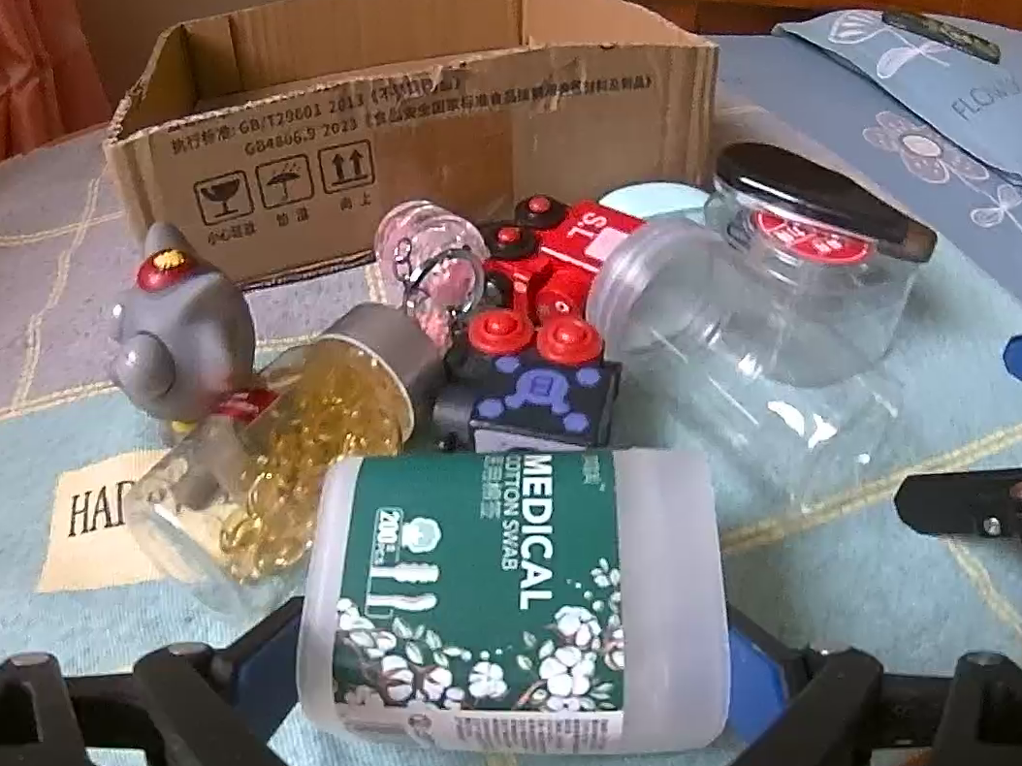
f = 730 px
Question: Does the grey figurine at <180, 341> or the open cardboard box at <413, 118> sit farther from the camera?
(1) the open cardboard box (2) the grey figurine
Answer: 1

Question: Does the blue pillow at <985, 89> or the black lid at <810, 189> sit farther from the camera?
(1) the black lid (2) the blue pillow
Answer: 2

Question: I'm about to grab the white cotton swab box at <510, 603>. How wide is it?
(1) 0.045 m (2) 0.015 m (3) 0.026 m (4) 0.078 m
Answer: 4

